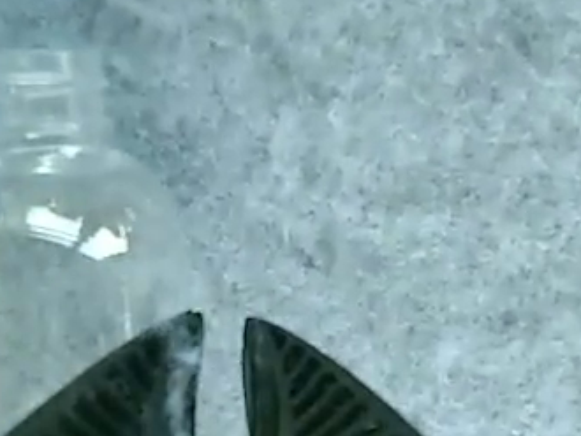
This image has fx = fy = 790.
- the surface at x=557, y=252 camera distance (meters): 0.16
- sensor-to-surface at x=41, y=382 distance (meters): 0.14
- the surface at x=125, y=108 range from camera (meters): 0.15
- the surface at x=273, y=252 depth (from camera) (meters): 0.16
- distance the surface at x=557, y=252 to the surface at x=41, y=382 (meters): 0.10
